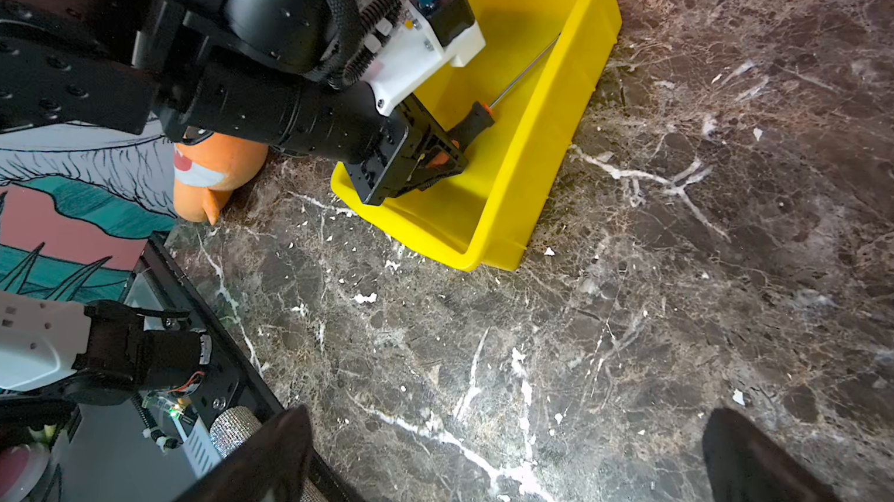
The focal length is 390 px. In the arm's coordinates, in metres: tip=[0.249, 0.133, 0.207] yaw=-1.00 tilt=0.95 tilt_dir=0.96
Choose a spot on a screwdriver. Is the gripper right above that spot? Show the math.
Screwdriver: pixel (475, 124)
Spot straight below the gripper: (643, 393)
Gap right in the picture: about -0.111 m
Gap up in the picture: about 0.204 m
Picture right, in the arm's axes = (cos(yaw), sin(yaw)) = (cos(-1.00), sin(-1.00)) = (0.540, -0.841)
Picture up, in the arm's axes = (-sin(yaw), cos(yaw)) = (0.841, 0.540)
Move = gap right * picture right + gap up * picture up = -0.111 * (0.540, -0.841) + 0.204 * (0.841, 0.540) = (0.112, 0.204) m
Goal = tip + move = (0.249, 0.133) + (0.112, 0.204) = (0.361, 0.337) m
Length of the move = sqrt(0.112^2 + 0.204^2) = 0.233 m
Lined up (within 0.02 m)? 0.233 >= 0.02, so no
